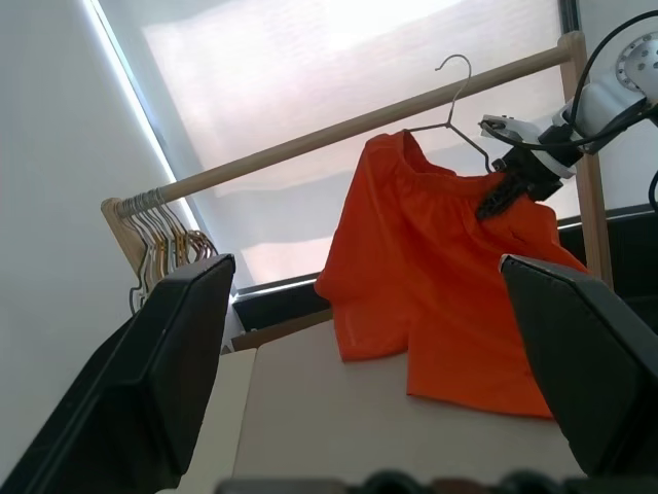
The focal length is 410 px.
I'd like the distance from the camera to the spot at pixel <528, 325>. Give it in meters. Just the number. 0.094
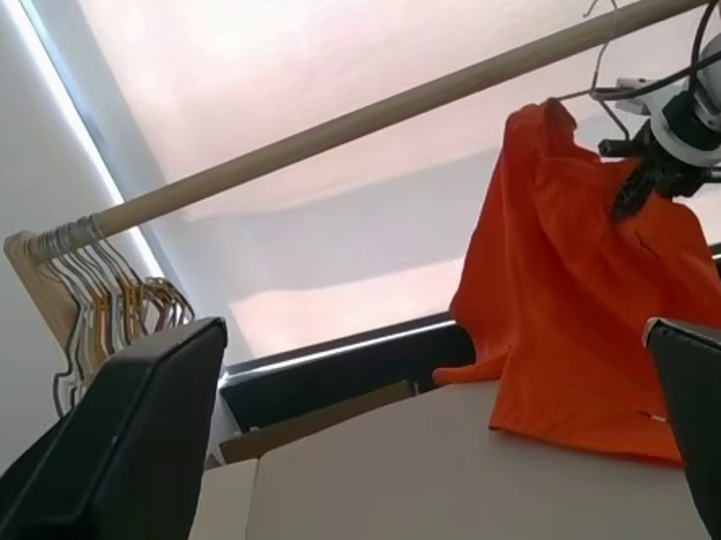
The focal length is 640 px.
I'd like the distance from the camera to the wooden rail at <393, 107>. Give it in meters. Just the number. 0.682
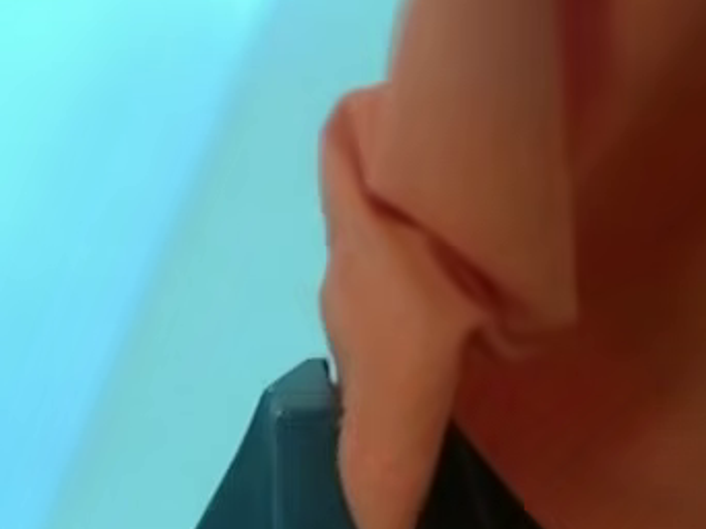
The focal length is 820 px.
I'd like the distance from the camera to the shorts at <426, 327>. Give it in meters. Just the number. 0.068
